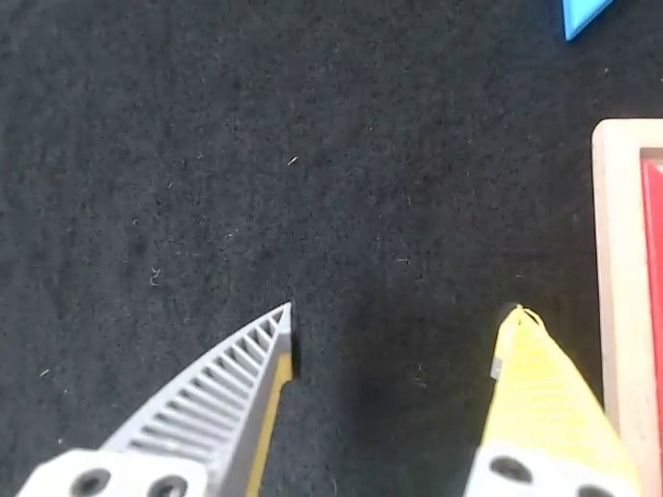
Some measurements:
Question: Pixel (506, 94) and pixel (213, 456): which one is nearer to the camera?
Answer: pixel (213, 456)

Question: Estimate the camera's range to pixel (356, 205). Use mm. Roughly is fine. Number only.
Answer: 160

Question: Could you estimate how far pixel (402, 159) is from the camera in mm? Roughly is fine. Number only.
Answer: 160

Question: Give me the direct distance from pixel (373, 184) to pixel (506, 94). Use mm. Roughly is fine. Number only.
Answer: 54

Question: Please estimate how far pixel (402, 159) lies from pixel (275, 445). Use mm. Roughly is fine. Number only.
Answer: 102

